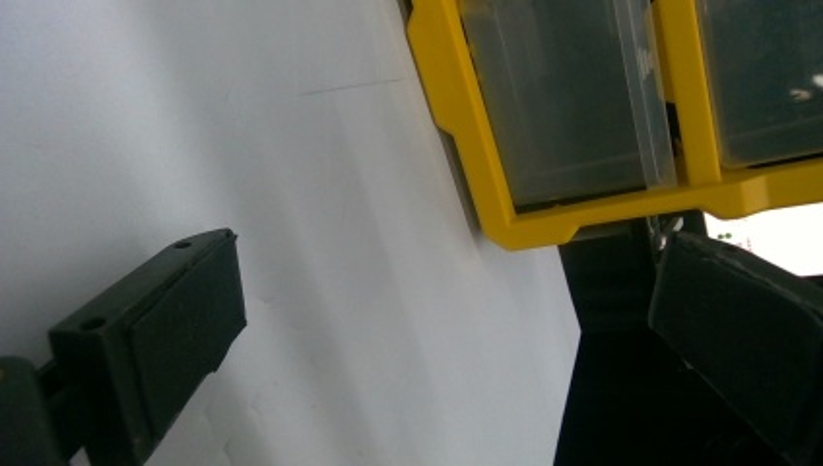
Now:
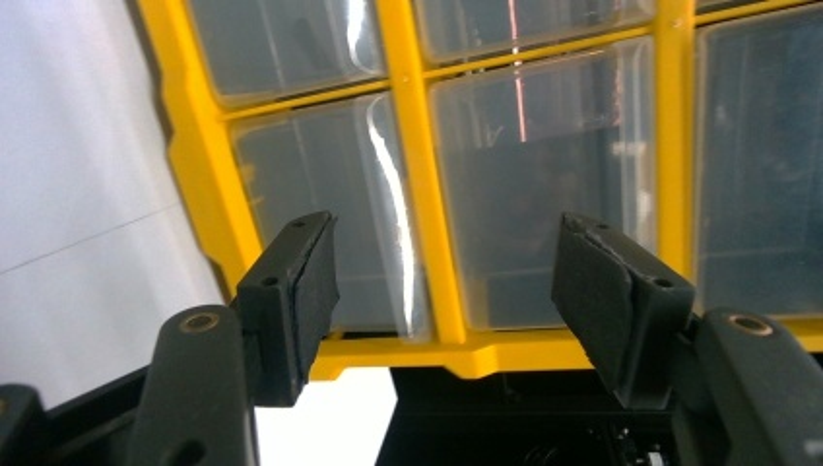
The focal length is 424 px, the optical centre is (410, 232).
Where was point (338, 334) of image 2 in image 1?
[565, 201]
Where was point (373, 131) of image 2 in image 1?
out of view
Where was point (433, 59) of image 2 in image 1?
out of view
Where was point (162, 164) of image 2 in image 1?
[404, 41]
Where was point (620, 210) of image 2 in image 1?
out of view
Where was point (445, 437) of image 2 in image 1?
[605, 418]
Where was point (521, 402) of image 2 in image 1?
[695, 383]
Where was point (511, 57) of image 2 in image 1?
out of view
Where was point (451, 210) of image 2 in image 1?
[705, 29]
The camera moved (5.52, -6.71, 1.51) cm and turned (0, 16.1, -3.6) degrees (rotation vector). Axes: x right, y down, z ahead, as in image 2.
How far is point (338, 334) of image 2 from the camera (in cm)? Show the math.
Same point in image 1: (565, 201)
Lens distortion: small
With the camera's turn undone = (565, 201) rotated by (0, -16.1, 3.6) degrees = (441, 208)
Parallax in y = 208 − 334 = -126 px
Pixels from centre = 208 − 232 = -24 px
Depth = (focal length × move down − pixels from centre × move ahead) / parallax = (424 × (-6.71) − (-24) × 1.51) / (-126) = (-2845.04 − (-36.24)) / (-126) = -2808.8 / (-126) = 22.3 cm
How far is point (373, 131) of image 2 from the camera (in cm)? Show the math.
Same point in image 1: out of view, so can't triangulate
Depth by eye ≈ 17.3 cm
